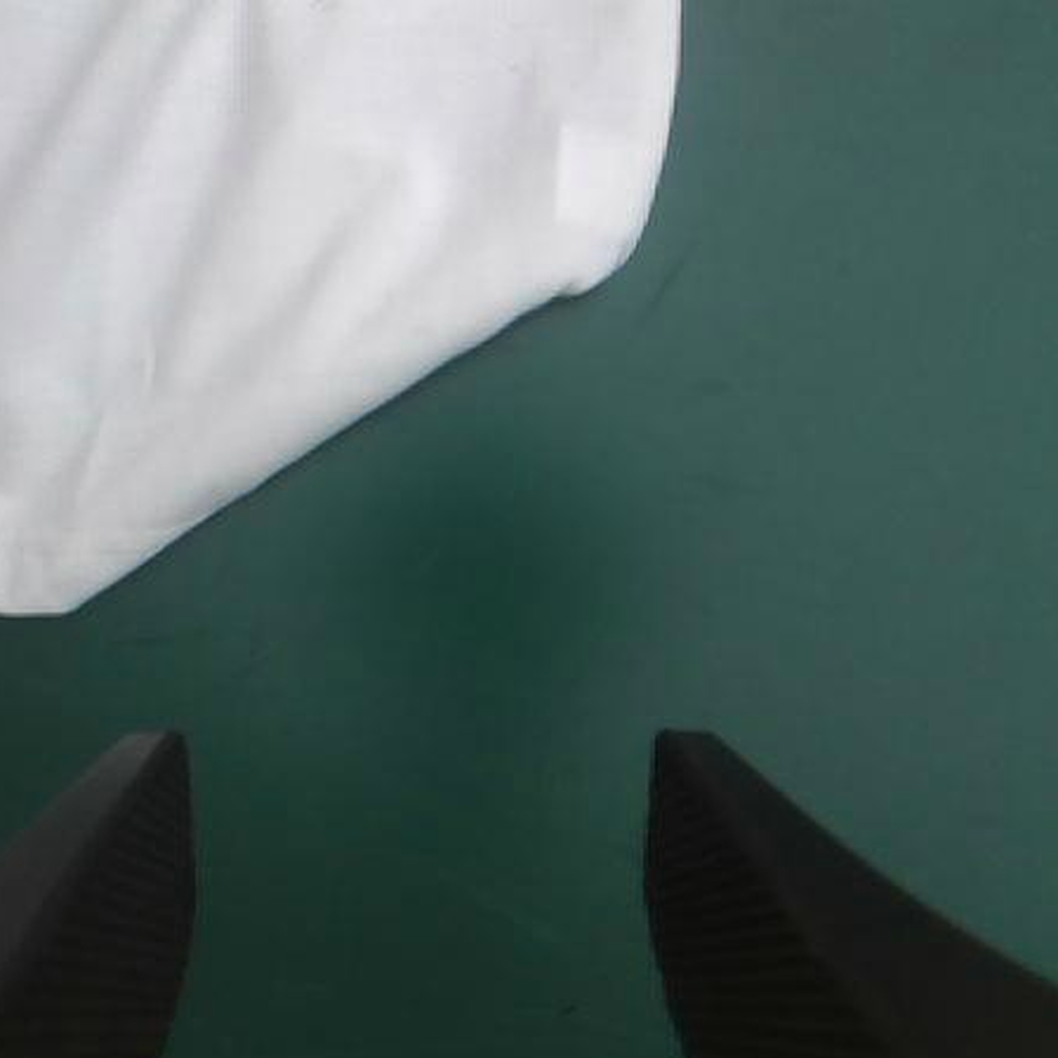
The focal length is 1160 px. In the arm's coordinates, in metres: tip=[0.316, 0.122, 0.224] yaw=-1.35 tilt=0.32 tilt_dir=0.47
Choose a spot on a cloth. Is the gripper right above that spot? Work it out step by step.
Cloth: pixel (20, 276)
Going straight down, the gripper lands at: (452, 620)
Gap right in the picture ≈ -0.099 m
Gap up in the picture ≈ 0.075 m
Picture right, in the arm's axes = (cos(yaw), sin(yaw)) = (cos(-1.35), sin(-1.35)) = (0.219, -0.976)
Picture up, in the arm's axes = (-sin(yaw), cos(yaw)) = (0.976, 0.219)
Move = gap right × picture right + gap up × picture up = -0.099 × (0.219, -0.976) + 0.075 × (0.976, 0.219) = (0.052, 0.113) m
Target = tip + move = (0.316, 0.122) + (0.052, 0.113) = (0.368, 0.235) m
Length of the move = √(0.052² + 0.113²) = 0.124 m
Lined up (within 0.02 m)? 0.124 ≥ 0.02, so no
